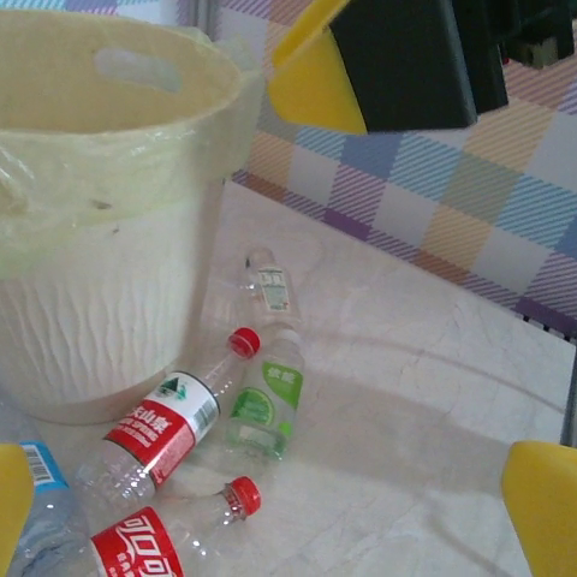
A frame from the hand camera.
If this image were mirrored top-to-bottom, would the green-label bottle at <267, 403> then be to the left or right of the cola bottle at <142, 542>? Right
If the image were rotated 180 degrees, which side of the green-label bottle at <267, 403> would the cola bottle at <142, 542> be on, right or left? Right
